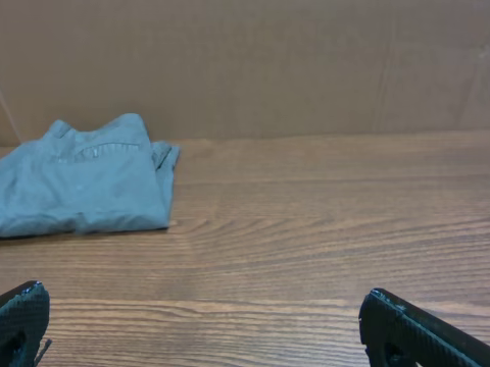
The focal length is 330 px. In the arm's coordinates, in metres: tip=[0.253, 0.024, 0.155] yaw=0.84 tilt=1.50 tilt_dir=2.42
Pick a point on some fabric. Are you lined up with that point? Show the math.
Fabric: at (82, 181)
Spot straight below the gripper: below the picture
Error right in the picture ≈ -0.175 m
Error up in the picture ≈ 0.316 m
Picture right, in the arm's axes = (cos(yaw), sin(yaw)) = (cos(0.84), sin(0.84)) = (0.667, 0.745)
Picture up, in the arm's axes = (-sin(yaw), cos(yaw)) = (-0.745, 0.667)
Move = error right × picture right + error up × picture up = -0.175 × (0.667, 0.745) + 0.316 × (-0.745, 0.667) = (-0.352, 0.080) m
New position = tip + move = (0.253, 0.024) + (-0.352, 0.080) = (-0.099, 0.104) m
Length of the move = √((-0.352)² + 0.080²) = 0.361 m
Lined up (within 0.02 m)? 0.361 ≥ 0.02, so no
